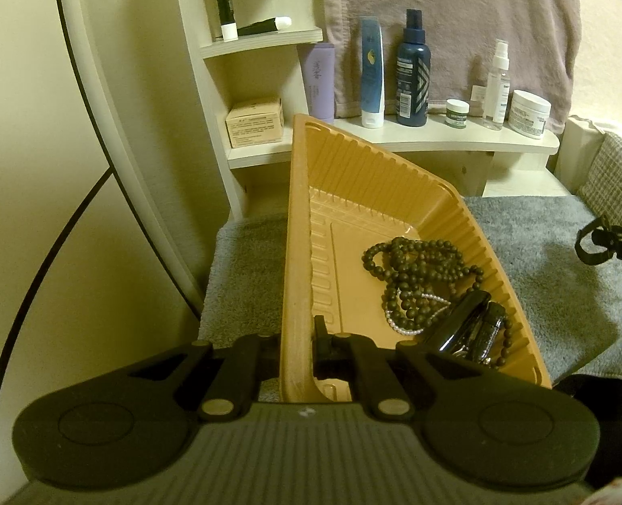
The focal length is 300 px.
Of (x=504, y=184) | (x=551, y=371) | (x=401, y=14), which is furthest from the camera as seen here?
(x=504, y=184)

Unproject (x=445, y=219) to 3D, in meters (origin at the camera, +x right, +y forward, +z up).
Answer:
(0.151, 0.313, 0.037)

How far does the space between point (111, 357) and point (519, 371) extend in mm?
425

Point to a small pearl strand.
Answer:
(411,319)

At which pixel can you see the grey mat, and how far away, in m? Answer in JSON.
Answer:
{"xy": [242, 283], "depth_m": 0.309}

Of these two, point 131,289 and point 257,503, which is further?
point 131,289

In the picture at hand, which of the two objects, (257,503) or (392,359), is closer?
(257,503)

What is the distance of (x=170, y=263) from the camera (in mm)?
488

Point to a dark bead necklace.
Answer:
(411, 271)

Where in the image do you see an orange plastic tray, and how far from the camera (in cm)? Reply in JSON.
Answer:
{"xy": [298, 243], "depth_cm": 14.9}

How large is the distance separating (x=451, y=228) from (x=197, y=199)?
1.261ft

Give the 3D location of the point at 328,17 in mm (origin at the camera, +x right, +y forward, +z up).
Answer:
(21, 267, 271)

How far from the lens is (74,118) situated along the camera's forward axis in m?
0.245

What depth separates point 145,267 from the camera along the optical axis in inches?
16.49

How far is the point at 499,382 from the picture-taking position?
0.202 ft

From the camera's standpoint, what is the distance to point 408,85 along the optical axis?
30.3cm

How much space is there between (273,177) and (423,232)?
0.725ft

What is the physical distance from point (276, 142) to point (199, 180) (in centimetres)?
17.8

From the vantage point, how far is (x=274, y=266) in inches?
12.63

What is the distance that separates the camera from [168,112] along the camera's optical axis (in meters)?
0.354

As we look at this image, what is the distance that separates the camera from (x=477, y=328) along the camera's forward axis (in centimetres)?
19.4
